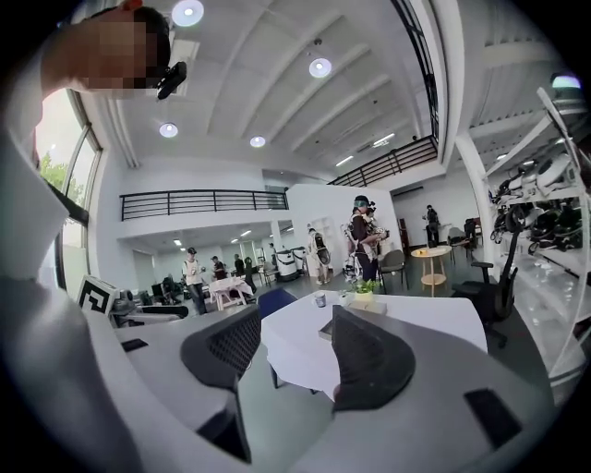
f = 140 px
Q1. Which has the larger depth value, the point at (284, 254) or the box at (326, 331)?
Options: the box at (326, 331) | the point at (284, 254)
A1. the point at (284, 254)

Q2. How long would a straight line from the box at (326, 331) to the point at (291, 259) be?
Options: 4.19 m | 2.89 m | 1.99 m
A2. 4.19 m

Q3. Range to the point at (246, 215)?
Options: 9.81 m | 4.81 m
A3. 4.81 m

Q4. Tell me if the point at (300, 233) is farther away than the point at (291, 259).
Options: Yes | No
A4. Yes

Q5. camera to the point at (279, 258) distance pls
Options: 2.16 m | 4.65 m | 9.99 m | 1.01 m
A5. 4.65 m

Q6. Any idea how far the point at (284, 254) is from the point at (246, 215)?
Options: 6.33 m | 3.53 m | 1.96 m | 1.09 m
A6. 1.96 m

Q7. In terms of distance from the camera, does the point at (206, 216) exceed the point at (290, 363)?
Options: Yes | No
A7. Yes

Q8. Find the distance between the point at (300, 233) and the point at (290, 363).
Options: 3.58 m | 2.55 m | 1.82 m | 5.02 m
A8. 5.02 m

